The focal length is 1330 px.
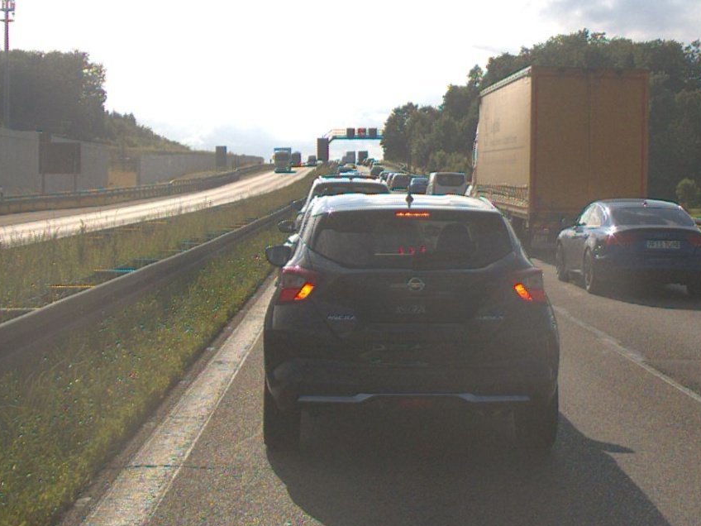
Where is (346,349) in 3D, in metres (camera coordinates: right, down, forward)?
(-0.02, 0.46, 7.53)

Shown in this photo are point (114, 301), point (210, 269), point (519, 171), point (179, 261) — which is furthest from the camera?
point (519, 171)

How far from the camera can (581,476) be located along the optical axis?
283 inches

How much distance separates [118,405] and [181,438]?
61cm

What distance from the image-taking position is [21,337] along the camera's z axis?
805 centimetres

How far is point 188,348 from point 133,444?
391cm

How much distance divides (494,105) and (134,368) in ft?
85.2

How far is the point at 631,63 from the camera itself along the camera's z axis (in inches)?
1111

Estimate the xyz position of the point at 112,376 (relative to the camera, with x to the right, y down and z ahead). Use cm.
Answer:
(-167, 76, 960)

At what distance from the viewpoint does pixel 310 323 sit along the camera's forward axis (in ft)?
24.8

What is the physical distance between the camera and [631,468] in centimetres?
741

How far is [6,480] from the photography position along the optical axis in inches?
253

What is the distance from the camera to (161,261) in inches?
589

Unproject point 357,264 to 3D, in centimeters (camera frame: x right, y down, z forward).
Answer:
(4, 0, 751)

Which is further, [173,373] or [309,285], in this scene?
[173,373]

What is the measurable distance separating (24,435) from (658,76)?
2323 cm

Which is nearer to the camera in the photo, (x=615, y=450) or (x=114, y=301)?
(x=615, y=450)

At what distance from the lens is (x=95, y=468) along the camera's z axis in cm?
729

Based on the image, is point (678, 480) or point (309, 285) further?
point (309, 285)

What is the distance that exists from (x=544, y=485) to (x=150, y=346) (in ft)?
16.3

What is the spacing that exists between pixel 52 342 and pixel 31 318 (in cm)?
22

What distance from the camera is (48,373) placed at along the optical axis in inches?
341

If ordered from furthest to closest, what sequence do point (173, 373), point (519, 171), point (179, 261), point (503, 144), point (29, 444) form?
point (503, 144) > point (519, 171) > point (179, 261) > point (173, 373) > point (29, 444)
